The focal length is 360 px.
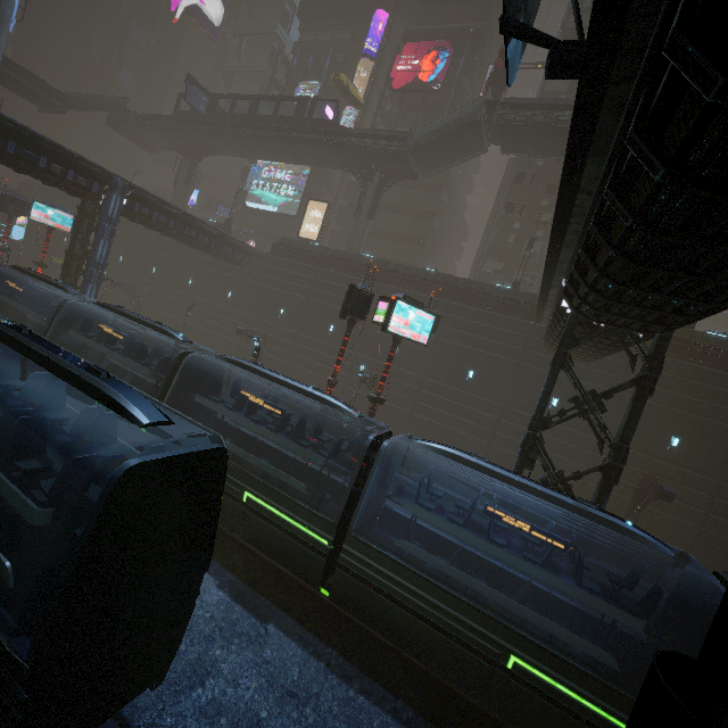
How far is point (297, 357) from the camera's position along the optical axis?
106ft

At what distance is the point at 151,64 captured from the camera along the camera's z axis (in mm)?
67062

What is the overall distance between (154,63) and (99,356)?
77.6 meters

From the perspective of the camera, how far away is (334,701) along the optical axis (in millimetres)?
8680

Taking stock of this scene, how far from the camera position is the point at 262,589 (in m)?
11.3

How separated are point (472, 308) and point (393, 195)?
71.1 feet

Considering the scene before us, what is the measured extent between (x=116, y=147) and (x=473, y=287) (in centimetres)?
7721

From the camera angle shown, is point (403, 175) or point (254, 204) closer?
point (403, 175)

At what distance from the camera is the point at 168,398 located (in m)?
13.4

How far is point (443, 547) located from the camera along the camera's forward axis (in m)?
11.6

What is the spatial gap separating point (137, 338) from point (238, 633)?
13267mm

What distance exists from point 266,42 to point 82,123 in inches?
1732

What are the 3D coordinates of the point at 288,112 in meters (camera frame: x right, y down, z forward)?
(-10.23, -34.09, 49.25)

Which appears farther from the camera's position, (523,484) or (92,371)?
(523,484)

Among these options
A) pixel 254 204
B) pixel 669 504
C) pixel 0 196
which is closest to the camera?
pixel 669 504

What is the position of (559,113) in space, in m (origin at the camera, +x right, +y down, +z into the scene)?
(13.79, -17.73, 25.73)

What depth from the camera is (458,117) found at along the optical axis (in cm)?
2905

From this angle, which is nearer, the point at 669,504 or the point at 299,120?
the point at 669,504

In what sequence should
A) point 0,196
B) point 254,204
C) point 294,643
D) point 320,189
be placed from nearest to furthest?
point 294,643, point 0,196, point 320,189, point 254,204

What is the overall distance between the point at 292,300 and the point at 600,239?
2835 cm

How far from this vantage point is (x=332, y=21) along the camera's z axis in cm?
4734

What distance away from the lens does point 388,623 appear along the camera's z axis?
9.68 meters

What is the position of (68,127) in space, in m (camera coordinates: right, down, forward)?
(-58.08, -46.44, 71.62)
